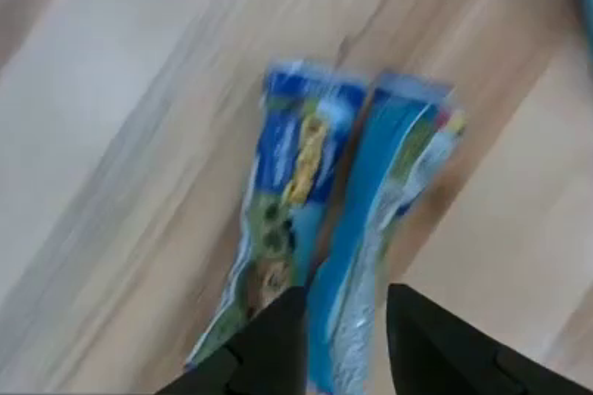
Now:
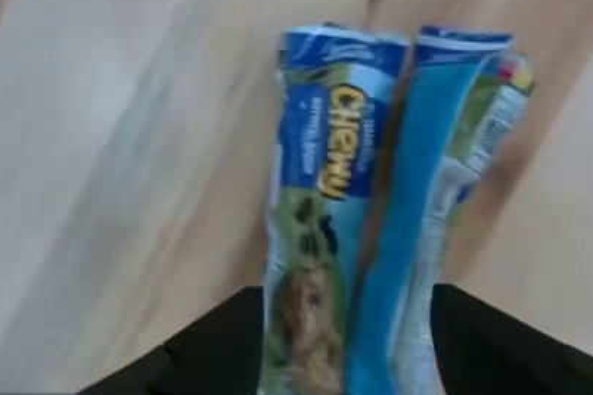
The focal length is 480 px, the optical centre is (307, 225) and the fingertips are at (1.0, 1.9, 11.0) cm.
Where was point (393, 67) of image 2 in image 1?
[353, 105]
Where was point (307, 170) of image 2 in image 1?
[277, 180]
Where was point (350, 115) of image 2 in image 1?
[315, 140]
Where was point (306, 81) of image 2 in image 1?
[283, 107]
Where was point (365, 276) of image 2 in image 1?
[316, 269]
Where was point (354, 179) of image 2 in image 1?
[313, 193]
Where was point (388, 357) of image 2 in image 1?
[328, 337]
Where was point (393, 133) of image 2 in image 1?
[349, 157]
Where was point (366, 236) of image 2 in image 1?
[320, 237]
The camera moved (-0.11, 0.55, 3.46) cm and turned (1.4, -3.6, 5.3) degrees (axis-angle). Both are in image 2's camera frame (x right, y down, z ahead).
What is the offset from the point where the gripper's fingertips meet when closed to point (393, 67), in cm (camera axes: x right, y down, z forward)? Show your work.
In image 1: (353, 105)
Lens distortion: small
Corrected for the turn = (353, 105) rotated by (-1.4, 3.6, -5.3) degrees = (372, 111)
Disparity in y = 111 - 67 = 44 px
Pixels from centre = 111 - 225 = -114 px
Depth = (focal length * move down - pixels from centre * move ahead) / disparity = (480 * 0.55 - (-114) * 3.46) / 44 = (264 - (-394.44)) / 44 = 658.44 / 44 = 15.0 cm
Right of the camera = (x - centre x) * depth / focal length = (393 - 307) * 15.0 / 480 = 2.7 cm
Down from the camera = (y - centre y) * depth / focal length = (67 - 225) * 15.0 / 480 = -4.9 cm
From the fingertips = (right, down, depth) - fingertips = (2.7, -4.9, 15.0) - (1.0, 1.9, 11.0) = (1.7, -6.8, 4.0) cm
Would closing now pinch that exact spot? no
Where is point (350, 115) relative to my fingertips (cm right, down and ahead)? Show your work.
In image 1: (315, 140)
Lens distortion: small
Corrected for the turn = (315, 140) rotated by (-1.4, 3.6, -5.3) degrees = (338, 150)
Disparity in y = 150 - 115 = 35 px
Pixels from centre = 150 - 225 = -75 px
Depth = (focal length * move down - pixels from centre * move ahead) / disparity = (480 * 0.55 - (-75) * 3.46) / 35 = (264 - (-259.5)) / 35 = 523.5 / 35 = 15.0 cm
Right of the camera = (x - centre x) * depth / focal length = (350 - 307) * 15.0 / 480 = 1.3 cm
Down from the camera = (y - centre y) * depth / focal length = (115 - 225) * 15.0 / 480 = -3.4 cm
From the fingertips = (right, down, depth) - fingertips = (1.3, -3.4, 15.0) - (1.0, 1.9, 11.0) = (0.3, -5.3, 4.0) cm
Would closing now pinch that exact spot? no
